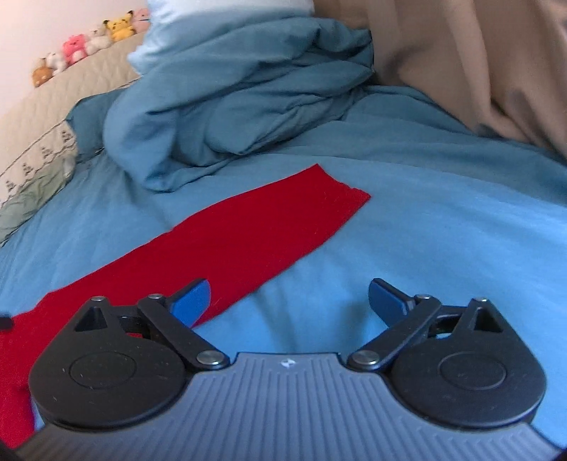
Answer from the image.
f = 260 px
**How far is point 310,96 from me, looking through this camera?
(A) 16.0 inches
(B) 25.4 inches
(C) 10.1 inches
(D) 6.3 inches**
A

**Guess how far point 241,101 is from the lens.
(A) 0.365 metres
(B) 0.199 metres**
A

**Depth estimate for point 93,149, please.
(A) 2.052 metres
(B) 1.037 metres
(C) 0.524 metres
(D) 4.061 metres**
B

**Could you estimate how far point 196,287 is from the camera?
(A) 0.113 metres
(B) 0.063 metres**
A

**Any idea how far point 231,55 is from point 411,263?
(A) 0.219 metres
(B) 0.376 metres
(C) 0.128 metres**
B

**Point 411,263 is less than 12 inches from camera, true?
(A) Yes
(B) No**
A

